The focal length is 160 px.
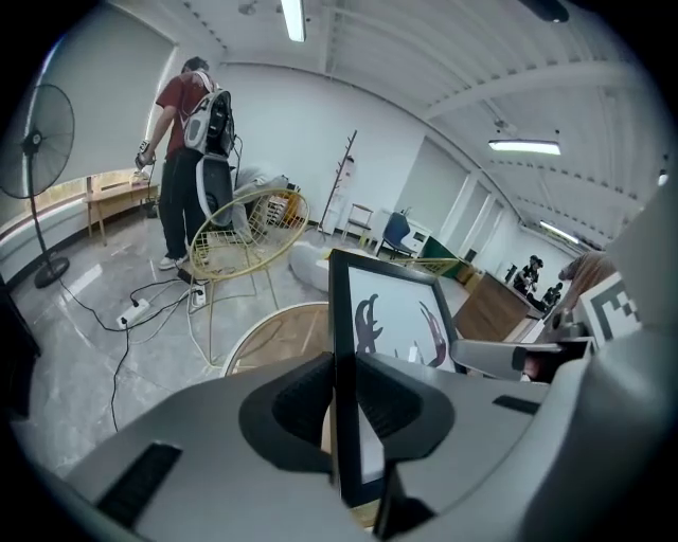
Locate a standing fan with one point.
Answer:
(43, 158)

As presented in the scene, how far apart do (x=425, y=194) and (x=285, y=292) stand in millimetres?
3320

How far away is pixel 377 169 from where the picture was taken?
8.510 ft

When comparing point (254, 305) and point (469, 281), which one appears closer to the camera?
point (254, 305)

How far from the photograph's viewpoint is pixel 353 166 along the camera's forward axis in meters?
2.427

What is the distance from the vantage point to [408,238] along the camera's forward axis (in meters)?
2.887

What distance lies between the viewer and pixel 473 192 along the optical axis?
2899 millimetres

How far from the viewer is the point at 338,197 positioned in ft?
8.479

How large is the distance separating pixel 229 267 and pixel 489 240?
5.717 metres

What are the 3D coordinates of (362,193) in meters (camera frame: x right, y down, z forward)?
(0.383, -1.475, 2.784)

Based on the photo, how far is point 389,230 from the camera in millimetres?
2205

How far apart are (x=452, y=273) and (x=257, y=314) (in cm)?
393.9

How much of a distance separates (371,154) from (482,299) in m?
2.778

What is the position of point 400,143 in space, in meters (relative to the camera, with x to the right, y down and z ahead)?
(1.073, -2.366, 2.370)

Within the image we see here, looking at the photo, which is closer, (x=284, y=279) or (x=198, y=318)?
(x=198, y=318)

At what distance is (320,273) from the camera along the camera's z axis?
43.42 inches

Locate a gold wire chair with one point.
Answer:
[249, 237]

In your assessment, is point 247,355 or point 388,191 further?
point 388,191

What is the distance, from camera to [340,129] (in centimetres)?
219.6
